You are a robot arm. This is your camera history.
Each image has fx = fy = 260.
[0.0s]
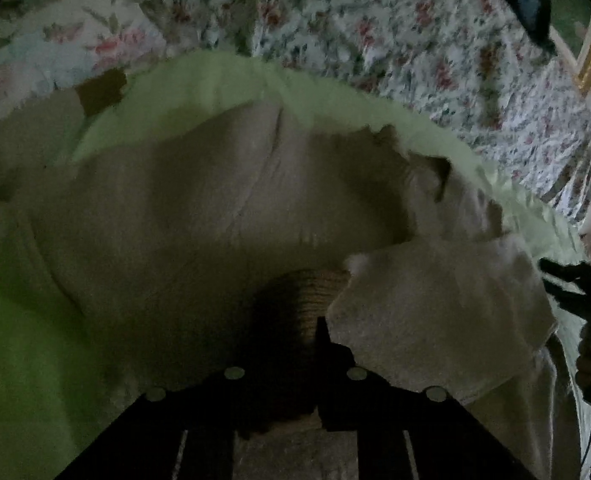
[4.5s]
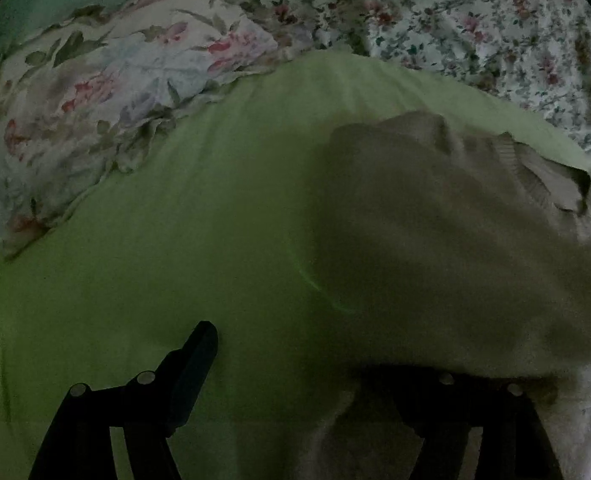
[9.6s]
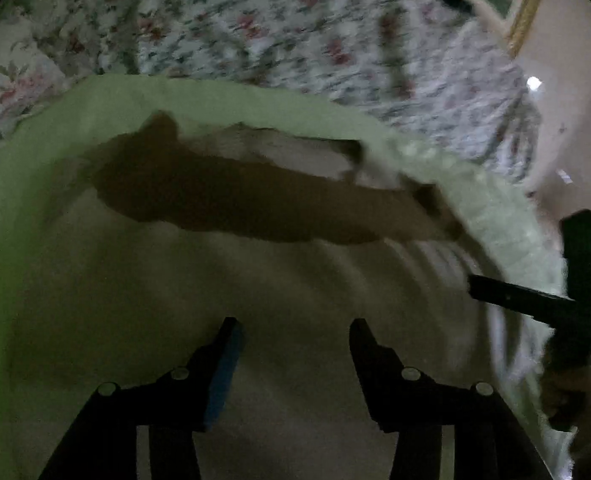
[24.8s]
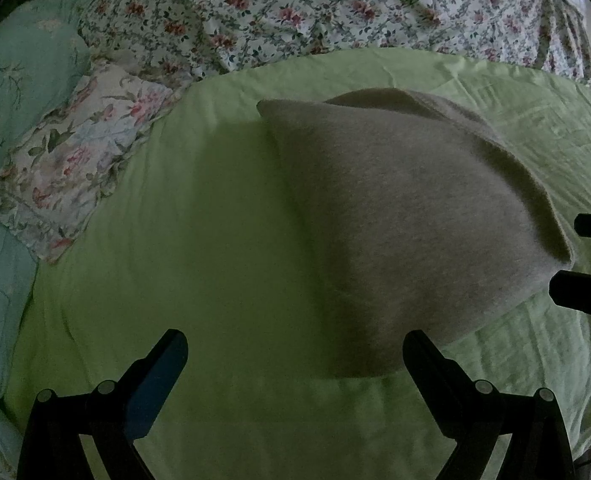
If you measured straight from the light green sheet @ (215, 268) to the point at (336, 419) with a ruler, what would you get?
15.9 centimeters
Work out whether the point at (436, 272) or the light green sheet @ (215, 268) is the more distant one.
the light green sheet @ (215, 268)
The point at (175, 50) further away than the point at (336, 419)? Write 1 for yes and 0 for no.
1
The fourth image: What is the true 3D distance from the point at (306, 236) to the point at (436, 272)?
11.6 centimeters
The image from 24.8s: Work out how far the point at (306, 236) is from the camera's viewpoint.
22.4 centimeters
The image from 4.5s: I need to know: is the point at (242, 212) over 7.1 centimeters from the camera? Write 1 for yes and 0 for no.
1
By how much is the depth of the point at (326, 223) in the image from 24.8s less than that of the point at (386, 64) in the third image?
19.0 centimeters
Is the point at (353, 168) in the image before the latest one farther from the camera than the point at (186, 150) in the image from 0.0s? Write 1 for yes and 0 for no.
1
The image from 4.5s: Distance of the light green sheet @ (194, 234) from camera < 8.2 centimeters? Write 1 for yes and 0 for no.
0
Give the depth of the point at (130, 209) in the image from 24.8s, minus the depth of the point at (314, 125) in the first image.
3.9 centimeters
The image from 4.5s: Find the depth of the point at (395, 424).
9.0 centimeters
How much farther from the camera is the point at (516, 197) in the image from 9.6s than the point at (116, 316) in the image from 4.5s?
45.7 centimeters
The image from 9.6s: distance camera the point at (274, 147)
27.0 centimeters
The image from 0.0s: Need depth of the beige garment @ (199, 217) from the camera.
15.3 centimeters
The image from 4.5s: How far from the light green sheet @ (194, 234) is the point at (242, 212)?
3.3 centimeters
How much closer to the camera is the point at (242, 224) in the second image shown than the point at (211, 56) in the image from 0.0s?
12.4 centimeters
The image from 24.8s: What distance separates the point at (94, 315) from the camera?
22.4 centimeters
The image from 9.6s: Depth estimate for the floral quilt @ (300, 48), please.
32.5 centimeters
